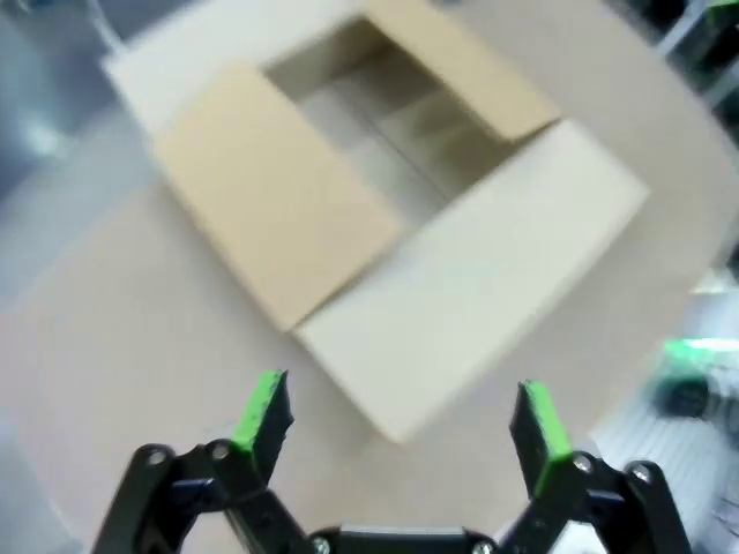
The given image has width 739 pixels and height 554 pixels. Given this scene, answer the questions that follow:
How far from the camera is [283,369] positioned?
42.9 cm

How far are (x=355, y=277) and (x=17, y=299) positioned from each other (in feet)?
1.503

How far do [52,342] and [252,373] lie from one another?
0.266 metres

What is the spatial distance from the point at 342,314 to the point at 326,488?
0.664 ft

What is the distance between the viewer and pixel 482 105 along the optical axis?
362mm

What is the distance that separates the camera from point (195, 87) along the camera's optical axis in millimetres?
379

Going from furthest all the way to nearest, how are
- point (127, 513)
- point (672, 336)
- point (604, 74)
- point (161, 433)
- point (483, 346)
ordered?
point (604, 74)
point (672, 336)
point (161, 433)
point (483, 346)
point (127, 513)

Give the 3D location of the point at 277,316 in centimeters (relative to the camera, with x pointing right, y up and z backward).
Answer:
(-7.6, -2.7, -33.5)

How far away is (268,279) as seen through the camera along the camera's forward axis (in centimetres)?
33.9

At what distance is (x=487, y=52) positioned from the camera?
1.409 ft

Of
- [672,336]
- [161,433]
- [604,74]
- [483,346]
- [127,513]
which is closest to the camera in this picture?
[127,513]

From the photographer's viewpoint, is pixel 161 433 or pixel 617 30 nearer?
pixel 161 433

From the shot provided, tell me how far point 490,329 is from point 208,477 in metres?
0.284

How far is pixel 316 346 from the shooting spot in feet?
1.067

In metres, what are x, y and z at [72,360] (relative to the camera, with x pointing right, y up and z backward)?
(-0.355, -0.092, -0.403)

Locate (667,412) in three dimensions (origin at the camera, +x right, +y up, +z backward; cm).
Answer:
(54.3, -23.7, -60.6)

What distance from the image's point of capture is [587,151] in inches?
15.40

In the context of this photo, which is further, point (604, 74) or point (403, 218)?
point (604, 74)

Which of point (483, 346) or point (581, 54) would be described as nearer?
point (483, 346)

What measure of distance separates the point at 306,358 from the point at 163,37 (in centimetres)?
39.9

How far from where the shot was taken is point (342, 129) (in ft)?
1.644

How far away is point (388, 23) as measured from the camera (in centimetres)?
38.0

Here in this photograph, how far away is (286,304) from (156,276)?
21.0 cm
